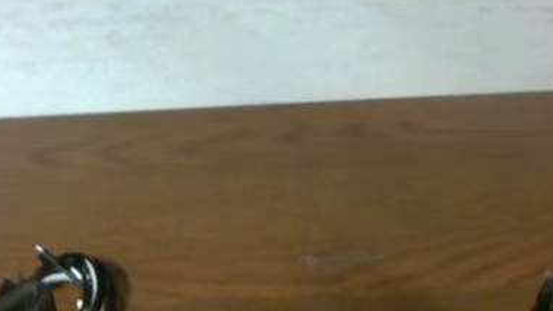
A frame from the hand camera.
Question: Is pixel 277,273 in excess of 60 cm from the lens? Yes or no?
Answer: No

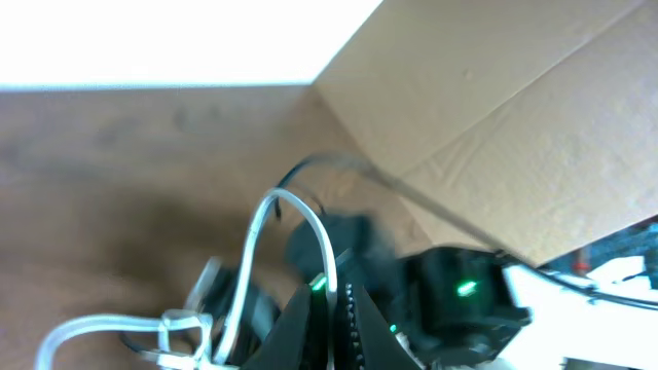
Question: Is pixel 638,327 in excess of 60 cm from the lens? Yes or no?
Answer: No

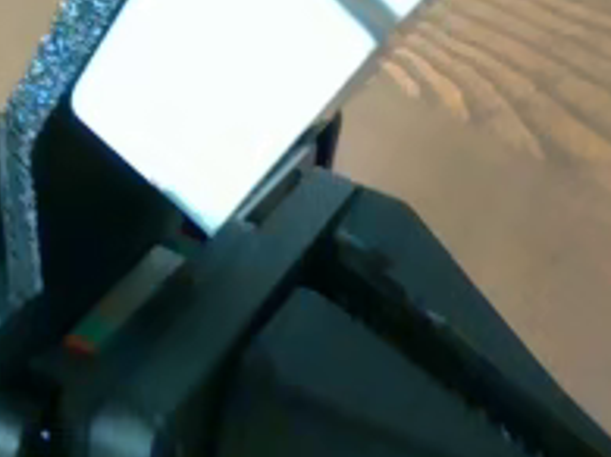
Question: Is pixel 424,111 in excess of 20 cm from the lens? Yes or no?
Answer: Yes

